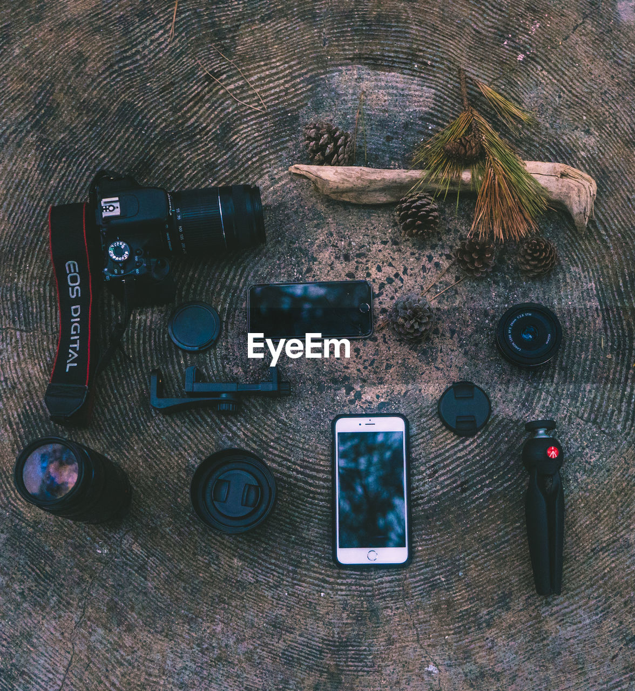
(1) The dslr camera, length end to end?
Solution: About 17.2 cm.
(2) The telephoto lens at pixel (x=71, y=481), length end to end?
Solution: About 11.9 cm.
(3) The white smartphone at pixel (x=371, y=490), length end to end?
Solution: About 16.2 cm.
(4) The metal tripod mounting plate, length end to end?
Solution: About 15.1 cm.
